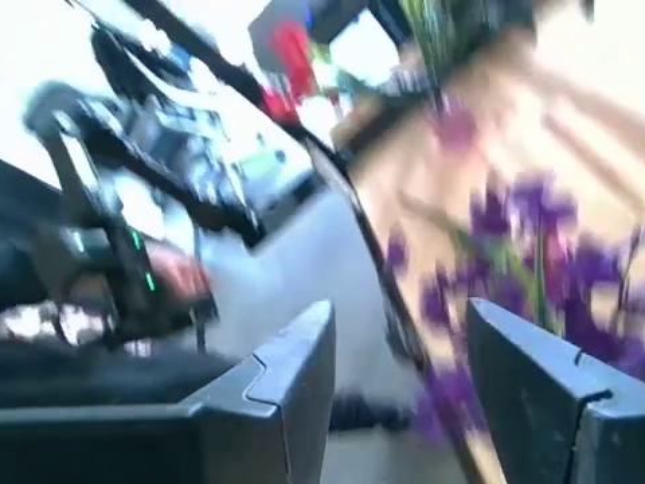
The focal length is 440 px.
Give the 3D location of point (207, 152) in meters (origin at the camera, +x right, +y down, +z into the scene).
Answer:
(-0.724, -0.573, 2.882)

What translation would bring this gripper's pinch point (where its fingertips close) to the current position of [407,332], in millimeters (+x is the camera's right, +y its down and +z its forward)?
(103, 114, 520)

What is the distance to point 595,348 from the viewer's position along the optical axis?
17.81 inches

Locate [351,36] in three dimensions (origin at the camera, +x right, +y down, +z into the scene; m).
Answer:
(0.078, -0.535, 1.133)

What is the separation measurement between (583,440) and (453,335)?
0.549 metres

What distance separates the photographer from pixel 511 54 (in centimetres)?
72.7

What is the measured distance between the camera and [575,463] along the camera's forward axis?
58mm

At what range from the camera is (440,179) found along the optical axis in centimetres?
71.5

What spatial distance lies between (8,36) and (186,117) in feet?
4.731

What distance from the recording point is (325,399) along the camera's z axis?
0.288 ft

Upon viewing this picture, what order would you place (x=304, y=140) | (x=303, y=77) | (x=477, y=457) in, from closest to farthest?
1. (x=477, y=457)
2. (x=303, y=77)
3. (x=304, y=140)

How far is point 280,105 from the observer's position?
64.4 cm

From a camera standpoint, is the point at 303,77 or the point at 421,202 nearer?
the point at 303,77

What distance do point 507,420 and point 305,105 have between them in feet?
1.986

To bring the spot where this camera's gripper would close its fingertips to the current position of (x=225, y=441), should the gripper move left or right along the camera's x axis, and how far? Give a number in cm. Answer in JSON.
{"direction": "left", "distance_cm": 3.1}

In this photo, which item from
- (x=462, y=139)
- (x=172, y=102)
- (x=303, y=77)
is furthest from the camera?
(x=172, y=102)

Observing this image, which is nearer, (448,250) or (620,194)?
(620,194)

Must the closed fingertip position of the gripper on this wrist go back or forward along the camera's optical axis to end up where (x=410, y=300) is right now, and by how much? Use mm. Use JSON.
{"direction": "forward", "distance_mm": 543}

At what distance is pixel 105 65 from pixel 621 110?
258.9cm

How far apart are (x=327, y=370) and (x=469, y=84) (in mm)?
792

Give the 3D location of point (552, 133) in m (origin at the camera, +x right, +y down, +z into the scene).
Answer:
(0.335, -0.158, 0.601)

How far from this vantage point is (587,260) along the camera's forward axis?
19.53 inches

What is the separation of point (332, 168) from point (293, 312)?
145.2cm

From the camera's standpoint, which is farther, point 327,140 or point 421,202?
point 327,140

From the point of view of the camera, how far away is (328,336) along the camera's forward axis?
8.8 cm

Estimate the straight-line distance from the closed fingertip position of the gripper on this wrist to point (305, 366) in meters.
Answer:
0.044

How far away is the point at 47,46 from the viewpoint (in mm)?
3158
